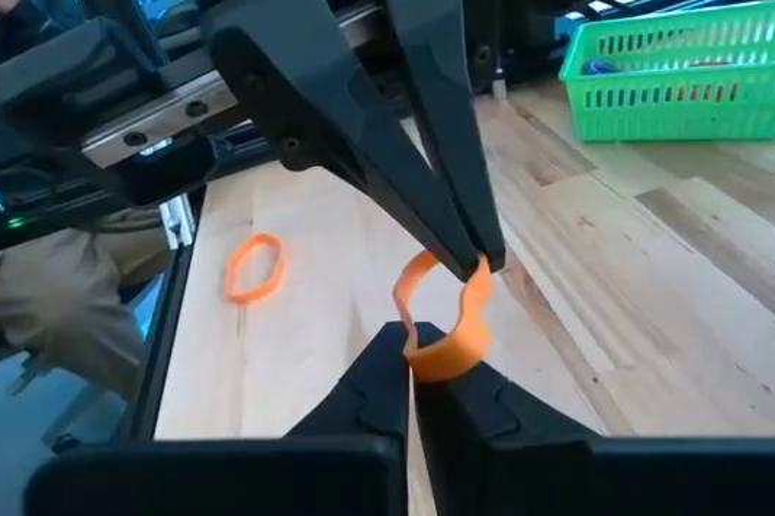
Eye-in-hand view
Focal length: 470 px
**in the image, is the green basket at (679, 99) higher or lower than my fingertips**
higher

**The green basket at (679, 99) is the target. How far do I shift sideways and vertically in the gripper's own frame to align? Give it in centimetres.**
19.4 centimetres right and 4.5 centimetres up

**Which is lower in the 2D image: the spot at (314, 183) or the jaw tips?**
the jaw tips

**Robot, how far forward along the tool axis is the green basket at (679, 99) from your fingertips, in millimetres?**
234 millimetres

